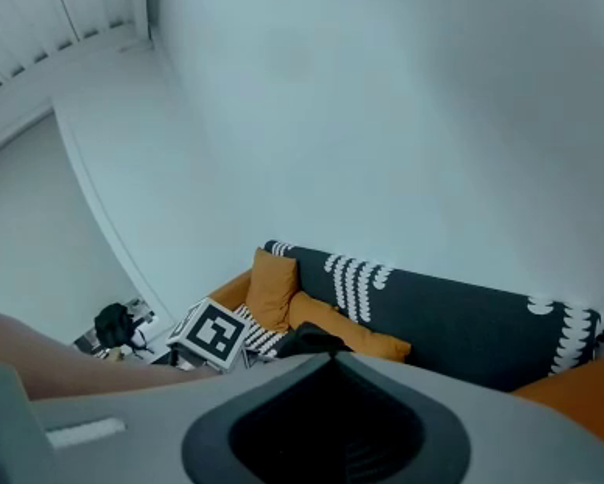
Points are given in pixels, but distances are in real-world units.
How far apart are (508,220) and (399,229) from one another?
0.26 m

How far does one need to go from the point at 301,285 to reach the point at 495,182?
93.3cm

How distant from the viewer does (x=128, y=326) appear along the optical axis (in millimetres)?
1618

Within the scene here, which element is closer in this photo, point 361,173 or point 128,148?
point 361,173

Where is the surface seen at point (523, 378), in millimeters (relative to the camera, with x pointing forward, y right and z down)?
(289, 411, 267)

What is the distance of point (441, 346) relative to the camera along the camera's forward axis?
469 mm

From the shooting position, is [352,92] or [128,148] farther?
[128,148]

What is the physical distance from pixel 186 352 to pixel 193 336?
0.084 feet

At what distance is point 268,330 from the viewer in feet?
3.69

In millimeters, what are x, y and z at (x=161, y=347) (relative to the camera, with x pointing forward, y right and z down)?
(1725, -1167, 845)

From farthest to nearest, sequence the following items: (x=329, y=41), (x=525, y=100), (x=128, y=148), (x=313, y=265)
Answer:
(x=128, y=148), (x=313, y=265), (x=329, y=41), (x=525, y=100)

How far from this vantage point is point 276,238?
131.8 cm

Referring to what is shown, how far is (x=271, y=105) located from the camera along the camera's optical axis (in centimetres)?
74.2

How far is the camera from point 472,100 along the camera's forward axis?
26.5 centimetres

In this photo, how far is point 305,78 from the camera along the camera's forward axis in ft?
1.81

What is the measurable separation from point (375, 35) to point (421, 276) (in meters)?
0.53

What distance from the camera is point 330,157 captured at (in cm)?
62.3

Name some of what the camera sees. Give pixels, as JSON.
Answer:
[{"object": "backpack", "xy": [307, 344]}]
